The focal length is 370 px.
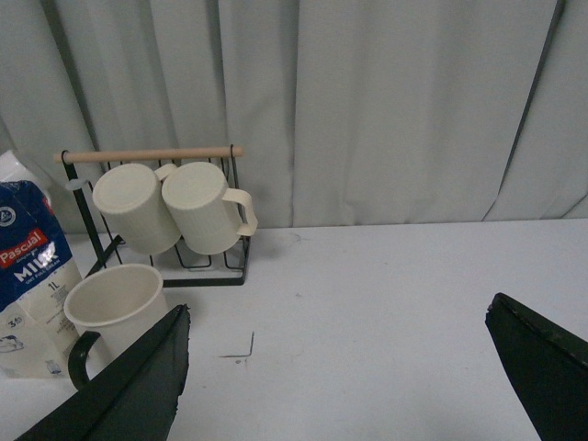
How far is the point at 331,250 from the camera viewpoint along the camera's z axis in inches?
22.92

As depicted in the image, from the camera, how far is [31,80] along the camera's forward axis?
18.45 inches

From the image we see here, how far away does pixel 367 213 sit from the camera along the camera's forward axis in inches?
24.64

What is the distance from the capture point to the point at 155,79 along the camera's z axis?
477mm

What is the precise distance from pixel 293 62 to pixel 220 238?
0.817ft

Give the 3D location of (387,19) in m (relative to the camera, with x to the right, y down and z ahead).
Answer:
(0.114, -0.253, 0.447)

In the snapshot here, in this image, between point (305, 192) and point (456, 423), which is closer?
point (456, 423)

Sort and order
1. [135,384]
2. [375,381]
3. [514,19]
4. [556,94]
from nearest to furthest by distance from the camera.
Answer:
[135,384] → [375,381] → [514,19] → [556,94]

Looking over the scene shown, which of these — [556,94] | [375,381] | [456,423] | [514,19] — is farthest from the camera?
[556,94]

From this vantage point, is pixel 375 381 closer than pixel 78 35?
Yes

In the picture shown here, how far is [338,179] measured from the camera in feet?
1.885

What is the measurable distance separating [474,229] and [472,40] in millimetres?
305

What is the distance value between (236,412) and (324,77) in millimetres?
406

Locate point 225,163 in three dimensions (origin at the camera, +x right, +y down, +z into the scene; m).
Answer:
(-0.094, -0.083, 0.498)

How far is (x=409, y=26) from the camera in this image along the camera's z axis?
0.453m

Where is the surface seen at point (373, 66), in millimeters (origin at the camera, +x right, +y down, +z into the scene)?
(104, -208, 477)

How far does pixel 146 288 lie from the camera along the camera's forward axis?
16.27 inches

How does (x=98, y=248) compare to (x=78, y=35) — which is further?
(x=98, y=248)

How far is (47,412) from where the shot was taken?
35.8 centimetres

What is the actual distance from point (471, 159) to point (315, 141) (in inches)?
9.52

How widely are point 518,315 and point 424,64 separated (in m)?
0.472

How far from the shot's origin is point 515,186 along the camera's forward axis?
0.586 m

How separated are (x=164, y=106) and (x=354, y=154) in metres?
0.278
